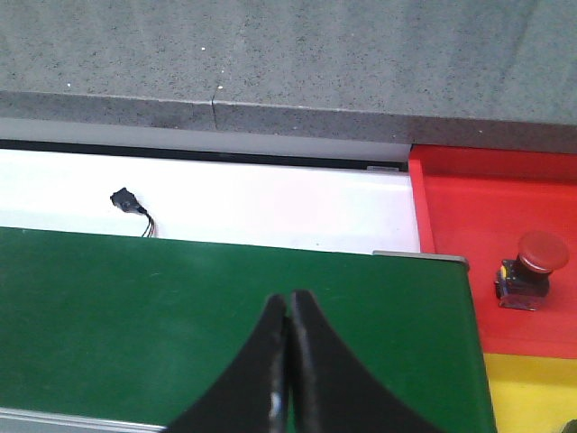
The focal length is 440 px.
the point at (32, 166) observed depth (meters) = 0.543
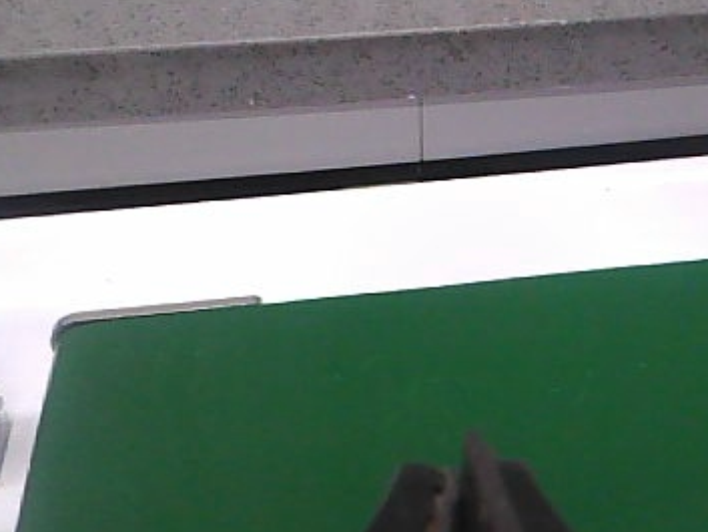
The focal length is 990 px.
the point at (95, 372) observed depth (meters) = 0.376
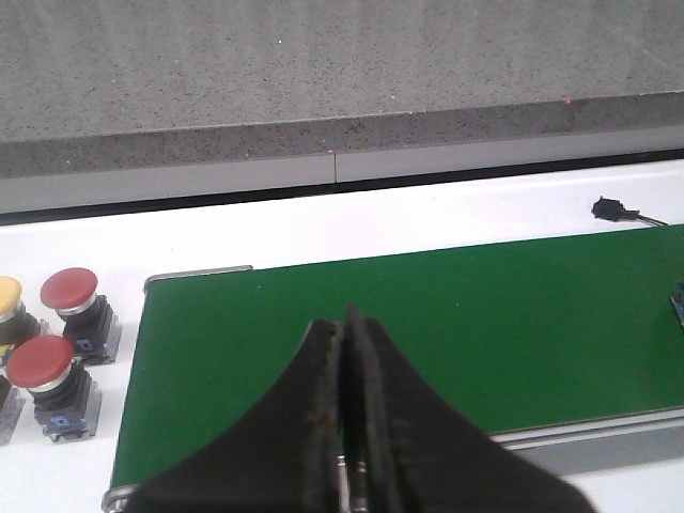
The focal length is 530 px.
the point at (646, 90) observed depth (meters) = 0.540
